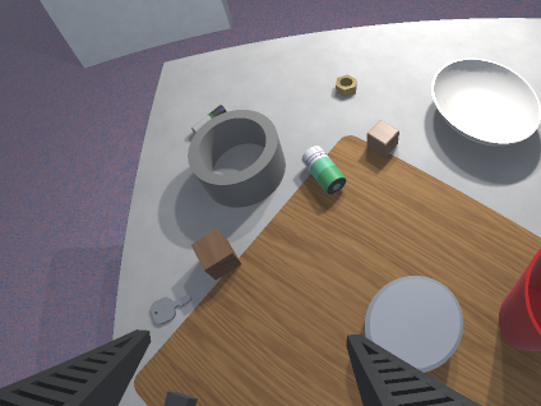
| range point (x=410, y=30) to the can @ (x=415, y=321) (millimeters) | 437 |
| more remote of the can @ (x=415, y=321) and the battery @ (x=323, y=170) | battery |
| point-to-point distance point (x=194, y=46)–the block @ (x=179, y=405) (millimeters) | 1638 |
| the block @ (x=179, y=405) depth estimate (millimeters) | 292 |
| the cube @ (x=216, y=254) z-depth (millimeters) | 346 |
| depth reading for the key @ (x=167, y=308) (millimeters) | 360 |
